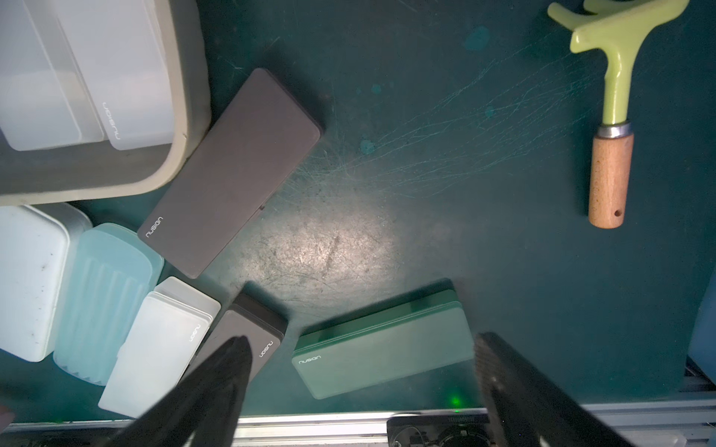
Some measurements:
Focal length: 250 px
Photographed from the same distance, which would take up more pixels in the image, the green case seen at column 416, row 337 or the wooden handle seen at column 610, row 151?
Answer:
the green case
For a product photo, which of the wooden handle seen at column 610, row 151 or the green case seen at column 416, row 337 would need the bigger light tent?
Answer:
the green case
